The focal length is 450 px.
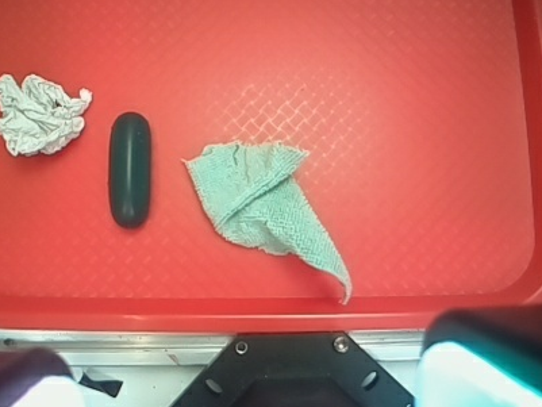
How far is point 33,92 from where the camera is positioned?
0.892 feet

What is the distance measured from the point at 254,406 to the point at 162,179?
0.480ft

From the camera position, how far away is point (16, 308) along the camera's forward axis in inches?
10.56

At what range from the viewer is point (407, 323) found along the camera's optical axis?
0.914 feet

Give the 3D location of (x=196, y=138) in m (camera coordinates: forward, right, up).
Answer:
(0.288, -0.048, 0.042)

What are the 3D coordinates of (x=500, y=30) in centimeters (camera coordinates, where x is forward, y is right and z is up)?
(30.3, 16.0, 12.0)

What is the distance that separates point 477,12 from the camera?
303 mm

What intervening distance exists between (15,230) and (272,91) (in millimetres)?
191

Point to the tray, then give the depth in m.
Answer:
(238, 41), 0.294 m

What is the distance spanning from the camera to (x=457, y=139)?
0.976 feet

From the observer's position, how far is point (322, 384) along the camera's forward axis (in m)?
0.247

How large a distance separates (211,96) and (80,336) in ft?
0.575

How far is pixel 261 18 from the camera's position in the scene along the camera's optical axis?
0.296 m

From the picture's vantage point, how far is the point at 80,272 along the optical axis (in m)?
0.280

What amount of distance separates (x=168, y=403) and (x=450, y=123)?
0.259 meters
